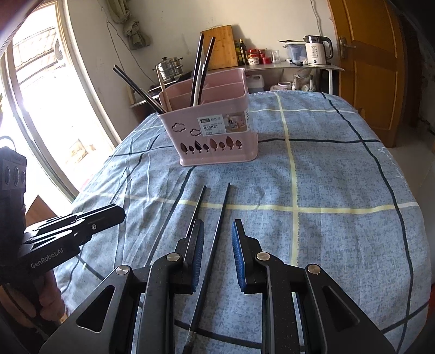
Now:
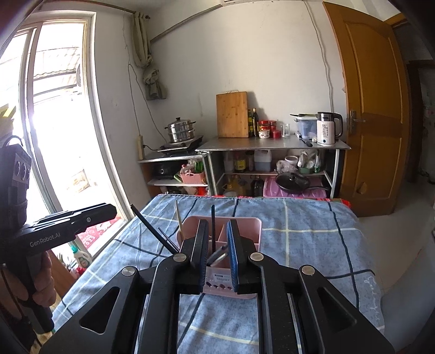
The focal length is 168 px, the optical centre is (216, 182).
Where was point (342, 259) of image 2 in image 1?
[347, 129]
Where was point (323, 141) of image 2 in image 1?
[314, 61]
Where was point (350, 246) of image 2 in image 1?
[352, 121]
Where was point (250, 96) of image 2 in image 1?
[235, 28]
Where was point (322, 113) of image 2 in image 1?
[310, 36]
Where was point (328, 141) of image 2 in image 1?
[319, 61]
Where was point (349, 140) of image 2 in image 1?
[341, 65]
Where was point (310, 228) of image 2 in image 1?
[306, 108]
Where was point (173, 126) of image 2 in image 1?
[160, 65]
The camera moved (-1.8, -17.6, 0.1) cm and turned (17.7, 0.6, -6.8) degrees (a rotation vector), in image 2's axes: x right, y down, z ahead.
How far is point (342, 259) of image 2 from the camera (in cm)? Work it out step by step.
Same point in image 1: (347, 129)
Lens distortion: too large to triangulate
Estimated depth ~ 28.2 cm
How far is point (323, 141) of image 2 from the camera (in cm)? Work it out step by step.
Same point in image 1: (314, 61)
Lens distortion: too large to triangulate
Estimated depth ~ 96.9 cm
